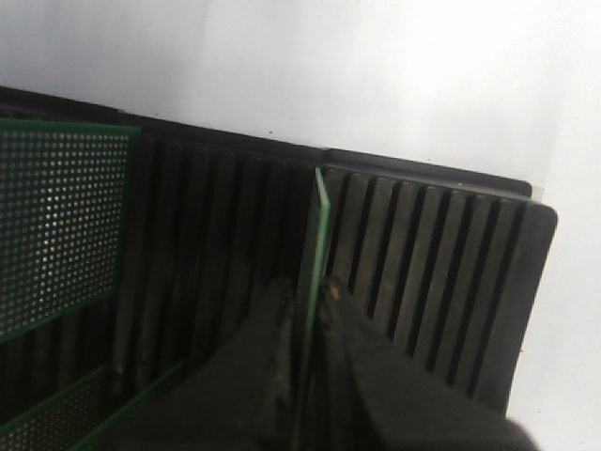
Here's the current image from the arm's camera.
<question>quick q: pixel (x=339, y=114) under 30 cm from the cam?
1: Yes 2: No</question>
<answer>1</answer>
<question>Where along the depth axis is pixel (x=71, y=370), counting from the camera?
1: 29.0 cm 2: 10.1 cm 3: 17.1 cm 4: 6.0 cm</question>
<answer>3</answer>
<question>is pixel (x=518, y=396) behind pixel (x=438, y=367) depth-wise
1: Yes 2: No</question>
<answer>1</answer>
